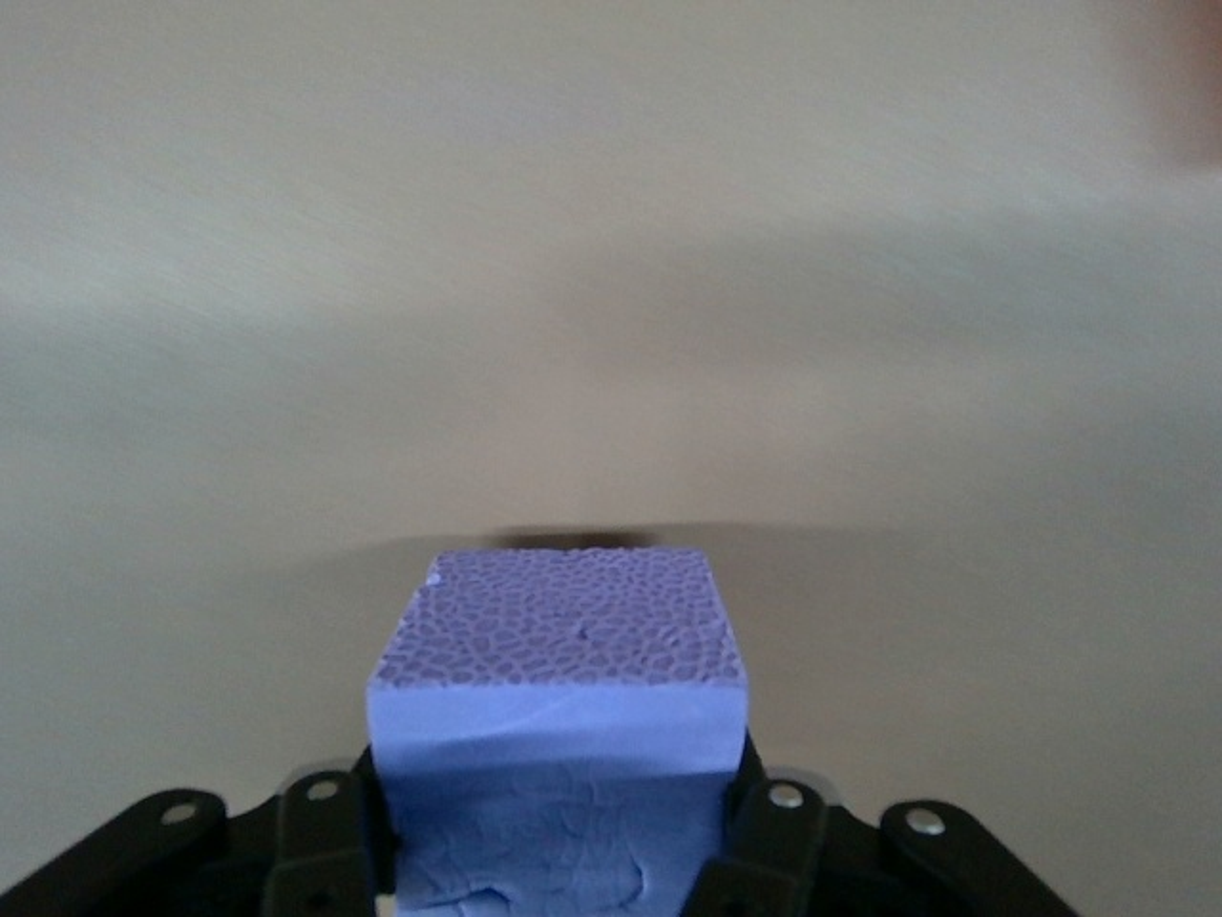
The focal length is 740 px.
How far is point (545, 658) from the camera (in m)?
0.12
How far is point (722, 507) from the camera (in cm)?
18.3
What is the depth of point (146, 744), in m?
0.20
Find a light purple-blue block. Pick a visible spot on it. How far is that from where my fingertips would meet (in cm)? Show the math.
Where the fingertips would meet: pixel (570, 746), depth: about 16.4 cm
Light purple-blue block: pixel (558, 692), depth: about 11.5 cm
Forward = object depth - fingertip depth = 11.5 - 16.4 = -4.9 cm
Right of the fingertips: about 0.1 cm
Down from the fingertips: about -2.7 cm
Distance = sqrt(forward^2 + right^2 + down^2) = sqrt((-4.9)^2 + 0.1^2 + (-2.7)^2) = 5.6 cm
